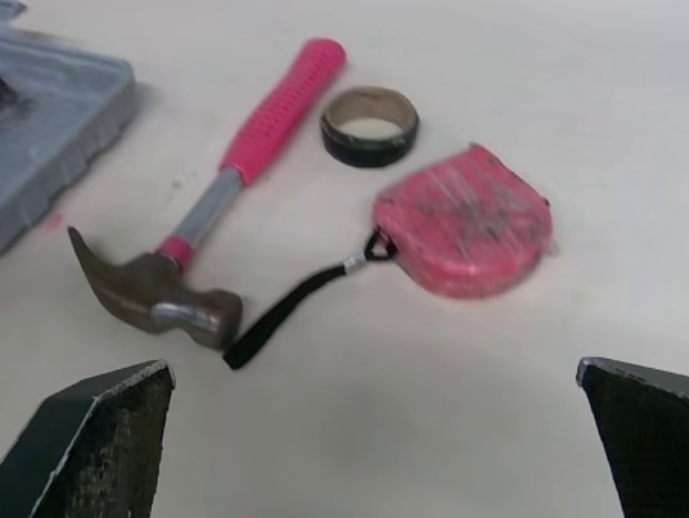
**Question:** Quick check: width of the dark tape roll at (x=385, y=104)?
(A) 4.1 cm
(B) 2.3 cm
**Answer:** (A)

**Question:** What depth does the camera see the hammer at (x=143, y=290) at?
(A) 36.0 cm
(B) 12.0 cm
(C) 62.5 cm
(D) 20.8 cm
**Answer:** (D)

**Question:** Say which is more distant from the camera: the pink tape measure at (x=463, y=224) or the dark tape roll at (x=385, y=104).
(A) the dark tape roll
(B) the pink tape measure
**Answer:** (A)

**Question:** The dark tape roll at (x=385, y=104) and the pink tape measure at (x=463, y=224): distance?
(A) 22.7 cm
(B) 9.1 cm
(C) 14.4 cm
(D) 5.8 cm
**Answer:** (B)

